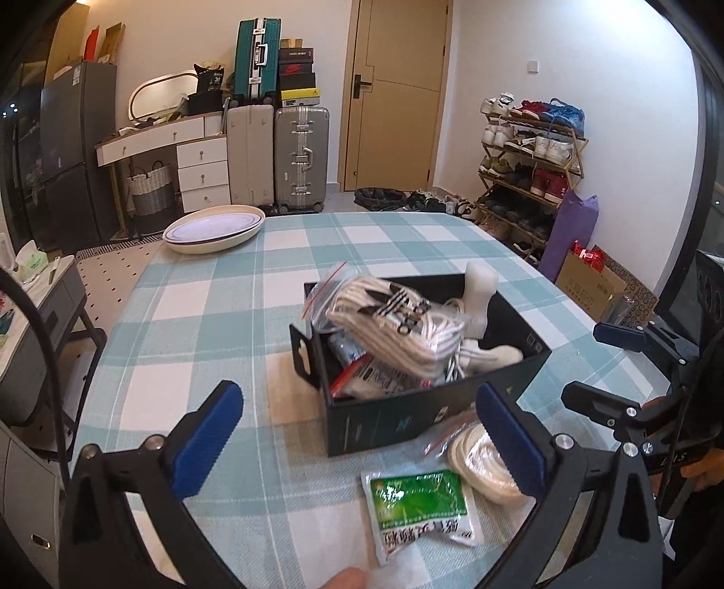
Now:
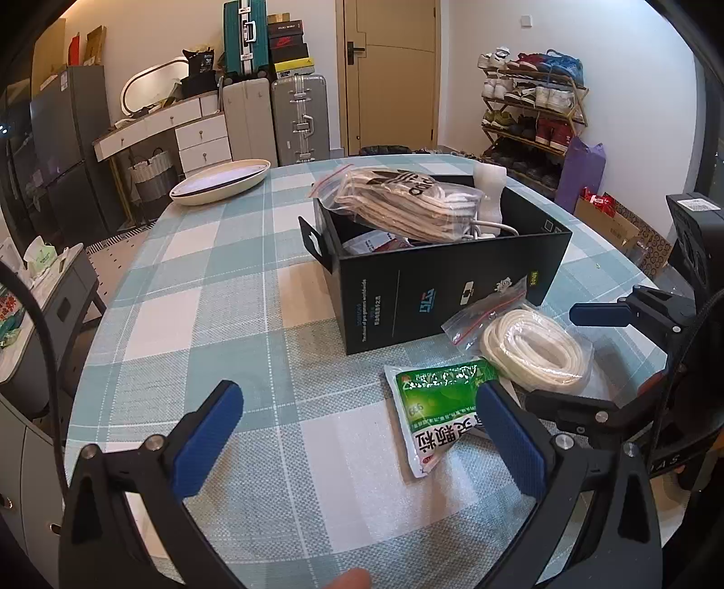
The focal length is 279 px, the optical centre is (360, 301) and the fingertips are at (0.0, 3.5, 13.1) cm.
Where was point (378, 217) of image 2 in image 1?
[366, 339]
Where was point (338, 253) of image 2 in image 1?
[326, 390]
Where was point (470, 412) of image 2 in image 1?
[430, 519]
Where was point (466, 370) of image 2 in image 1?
[432, 479]
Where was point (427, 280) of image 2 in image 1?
[405, 411]
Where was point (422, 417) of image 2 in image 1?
[390, 520]
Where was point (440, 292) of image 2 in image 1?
[416, 416]
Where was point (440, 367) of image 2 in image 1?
[410, 474]
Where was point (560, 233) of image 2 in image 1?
[539, 351]
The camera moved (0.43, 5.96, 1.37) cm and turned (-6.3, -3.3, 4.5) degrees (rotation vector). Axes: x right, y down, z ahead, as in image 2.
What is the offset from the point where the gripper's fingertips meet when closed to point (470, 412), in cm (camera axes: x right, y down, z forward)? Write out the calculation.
Same point in image 1: (430, 519)
Lens distortion: too large to triangulate
Estimated depth ≈ 12.9 cm
Right of the camera ≈ 5.7 cm
Down from the camera ≈ 5.8 cm
Offset = (right, down, depth) − fingertips = (5.7, 5.8, 12.9) − (0.0, 3.5, 13.1) = (5.7, 2.3, -0.2) cm
If I closed now, would that point be between the fingertips? no
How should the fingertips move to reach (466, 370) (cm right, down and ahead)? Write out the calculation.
Same point in image 1: (432, 479)
Lens distortion: too large to triangulate
Estimated depth ≈ 15.5 cm
Right of the camera ≈ 6.4 cm
Down from the camera ≈ 4.2 cm
Offset = (right, down, depth) − fingertips = (6.4, 4.2, 15.5) − (0.0, 3.5, 13.1) = (6.4, 0.7, 2.4) cm
If I closed now, would that point be between the fingertips? no
